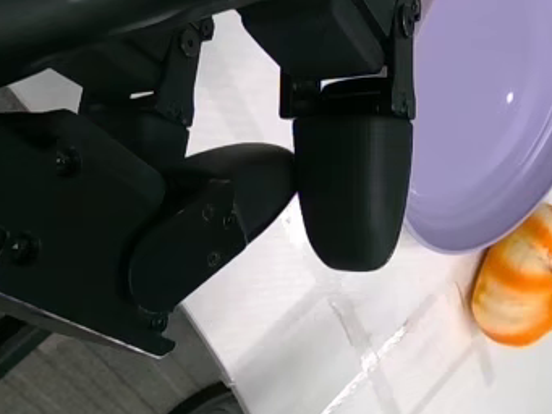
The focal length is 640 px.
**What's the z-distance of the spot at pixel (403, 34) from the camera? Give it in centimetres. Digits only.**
13.1

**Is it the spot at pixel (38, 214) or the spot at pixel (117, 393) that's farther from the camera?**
spot at pixel (117, 393)

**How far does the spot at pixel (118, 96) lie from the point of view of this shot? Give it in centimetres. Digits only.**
12.4

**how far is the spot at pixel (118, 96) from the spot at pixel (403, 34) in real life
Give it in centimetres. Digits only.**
5.9

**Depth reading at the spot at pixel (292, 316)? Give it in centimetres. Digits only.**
35.8

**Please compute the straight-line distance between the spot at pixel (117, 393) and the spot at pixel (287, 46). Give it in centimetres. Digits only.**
119.9

